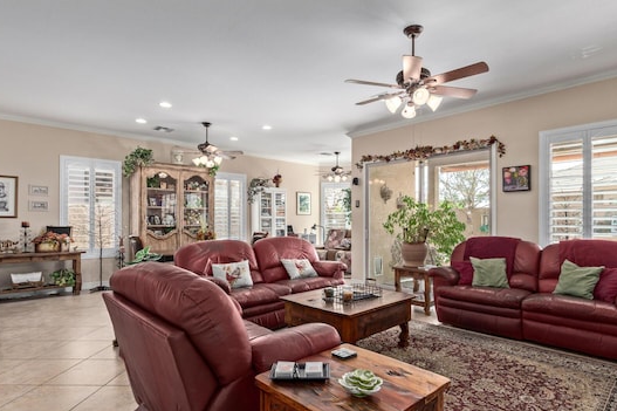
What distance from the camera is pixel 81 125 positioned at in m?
6.40

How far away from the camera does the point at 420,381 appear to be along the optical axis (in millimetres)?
1583

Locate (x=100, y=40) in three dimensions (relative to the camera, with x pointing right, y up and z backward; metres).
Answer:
(-1.82, 1.45, -3.33)

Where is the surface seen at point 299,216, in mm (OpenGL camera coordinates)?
(-236, -291, -9927)

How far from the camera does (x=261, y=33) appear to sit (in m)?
3.19

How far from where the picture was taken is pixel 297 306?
349 cm

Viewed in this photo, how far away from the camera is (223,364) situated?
1.60 m

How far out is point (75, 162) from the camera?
21.1ft

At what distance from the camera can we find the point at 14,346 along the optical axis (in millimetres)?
3719

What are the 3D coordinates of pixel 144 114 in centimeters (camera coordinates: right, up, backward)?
(-245, 137, -566)

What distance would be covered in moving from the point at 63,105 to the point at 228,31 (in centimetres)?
347

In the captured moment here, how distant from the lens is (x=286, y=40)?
3.30m

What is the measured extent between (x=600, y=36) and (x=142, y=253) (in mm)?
5181

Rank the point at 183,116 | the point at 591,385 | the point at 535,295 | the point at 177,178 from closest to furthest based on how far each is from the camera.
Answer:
the point at 591,385 < the point at 535,295 < the point at 183,116 < the point at 177,178

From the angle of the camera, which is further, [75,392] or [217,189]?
[217,189]

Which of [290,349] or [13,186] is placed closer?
[290,349]

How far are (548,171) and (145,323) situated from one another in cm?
469

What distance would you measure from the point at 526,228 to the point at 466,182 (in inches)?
68.1

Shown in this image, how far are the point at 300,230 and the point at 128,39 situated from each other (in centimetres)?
709

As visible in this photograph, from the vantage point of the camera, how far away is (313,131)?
6.75 meters

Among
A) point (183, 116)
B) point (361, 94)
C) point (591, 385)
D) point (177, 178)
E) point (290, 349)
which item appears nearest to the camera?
point (290, 349)

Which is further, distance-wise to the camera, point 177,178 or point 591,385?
point 177,178

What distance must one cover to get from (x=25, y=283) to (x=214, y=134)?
150 inches
